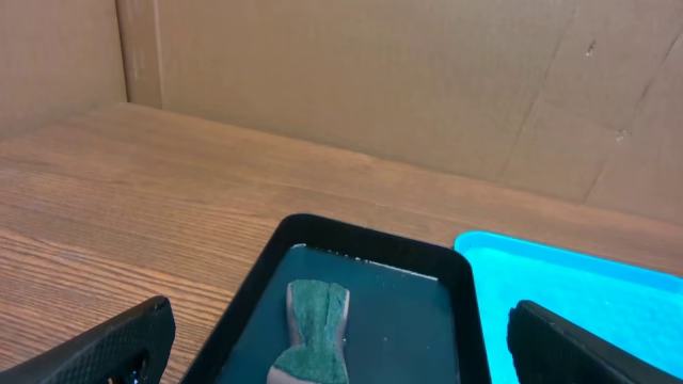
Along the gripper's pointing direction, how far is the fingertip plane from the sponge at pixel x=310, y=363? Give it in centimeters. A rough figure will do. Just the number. 9
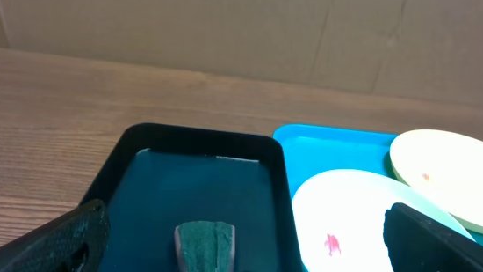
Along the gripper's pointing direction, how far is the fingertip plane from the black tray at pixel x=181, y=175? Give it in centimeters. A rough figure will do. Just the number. 20
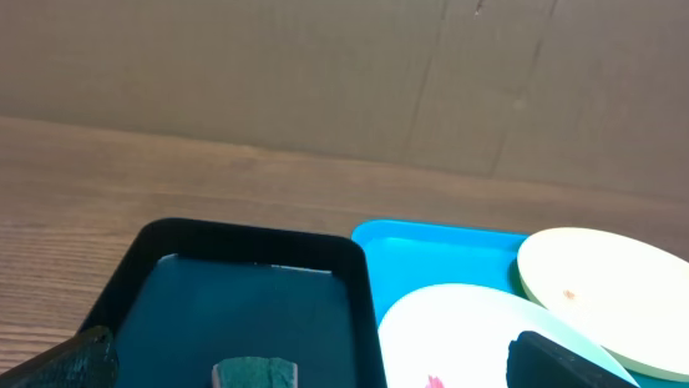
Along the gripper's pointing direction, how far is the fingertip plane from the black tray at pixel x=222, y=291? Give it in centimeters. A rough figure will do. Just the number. 20
